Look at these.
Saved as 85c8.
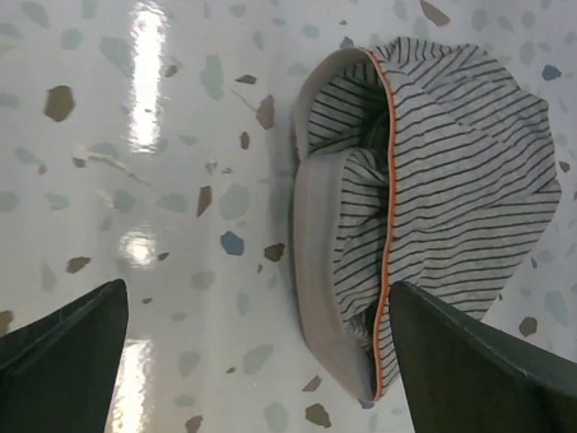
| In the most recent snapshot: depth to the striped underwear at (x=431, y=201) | 26.9 centimeters |
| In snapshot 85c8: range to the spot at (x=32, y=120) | 24.5 centimeters |
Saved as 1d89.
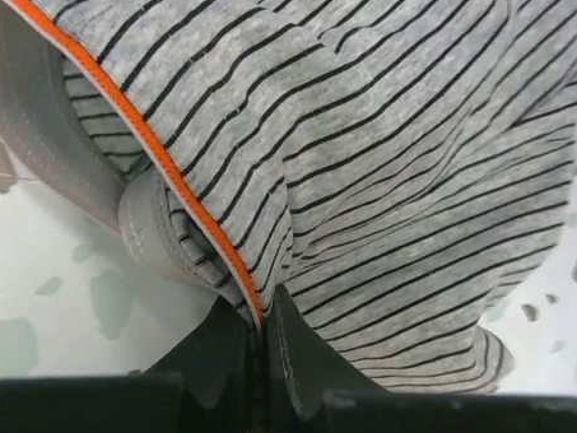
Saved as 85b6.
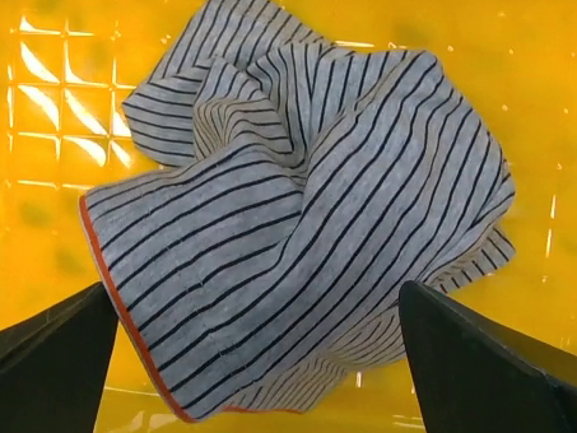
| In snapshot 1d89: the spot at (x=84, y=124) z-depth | 13.7 centimeters |
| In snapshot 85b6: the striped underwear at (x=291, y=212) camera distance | 15.8 centimeters |
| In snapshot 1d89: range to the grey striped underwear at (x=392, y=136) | 14.5 centimeters |
